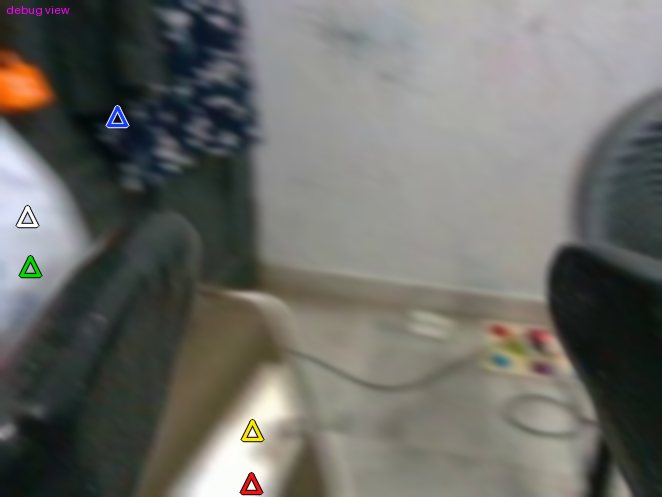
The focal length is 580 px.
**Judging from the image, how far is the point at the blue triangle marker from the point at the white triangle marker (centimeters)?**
Around 61.1 centimetres.

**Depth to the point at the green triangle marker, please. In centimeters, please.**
Around 29.2 centimetres.

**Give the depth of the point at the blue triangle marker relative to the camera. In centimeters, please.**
Around 86.1 centimetres.

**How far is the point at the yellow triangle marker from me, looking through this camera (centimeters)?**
Around 29.0 centimetres.

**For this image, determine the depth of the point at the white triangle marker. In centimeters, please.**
Around 30.1 centimetres.

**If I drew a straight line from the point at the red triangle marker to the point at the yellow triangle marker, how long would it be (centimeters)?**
Around 2.4 centimetres.

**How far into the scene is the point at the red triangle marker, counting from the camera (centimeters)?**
Around 28.1 centimetres.

